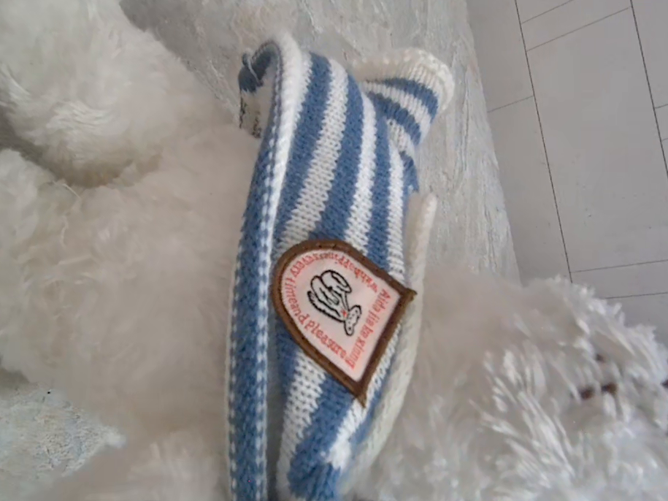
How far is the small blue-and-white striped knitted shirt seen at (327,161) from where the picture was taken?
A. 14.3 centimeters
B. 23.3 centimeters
A. 14.3 centimeters
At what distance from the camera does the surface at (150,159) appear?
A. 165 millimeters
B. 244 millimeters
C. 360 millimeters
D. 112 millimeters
A. 165 millimeters
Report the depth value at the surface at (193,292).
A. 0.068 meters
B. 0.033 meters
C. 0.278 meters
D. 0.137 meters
D. 0.137 meters
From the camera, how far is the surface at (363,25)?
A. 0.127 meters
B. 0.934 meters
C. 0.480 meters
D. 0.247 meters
C. 0.480 meters
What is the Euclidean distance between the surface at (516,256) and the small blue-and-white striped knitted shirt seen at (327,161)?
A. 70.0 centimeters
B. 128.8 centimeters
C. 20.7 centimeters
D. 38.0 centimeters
A. 70.0 centimeters
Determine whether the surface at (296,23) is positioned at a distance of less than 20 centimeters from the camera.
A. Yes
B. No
B. No
